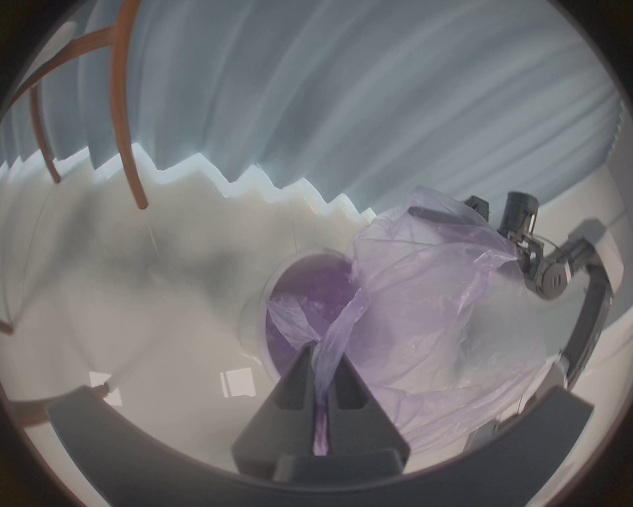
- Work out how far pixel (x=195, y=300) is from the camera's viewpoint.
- 321 millimeters
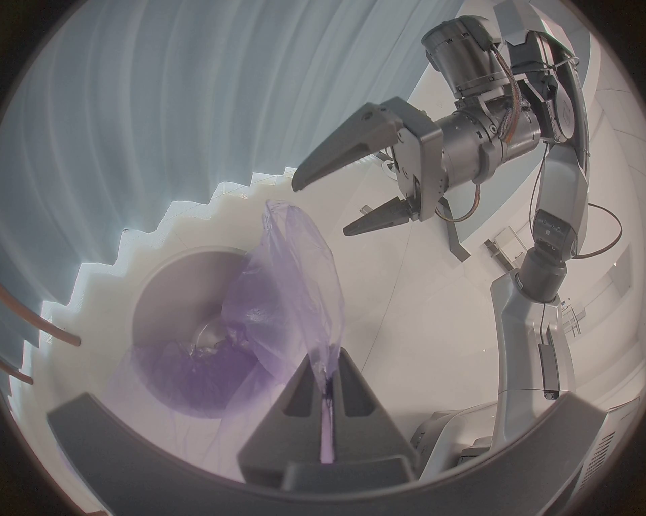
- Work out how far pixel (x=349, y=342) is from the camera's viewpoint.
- 464 millimeters
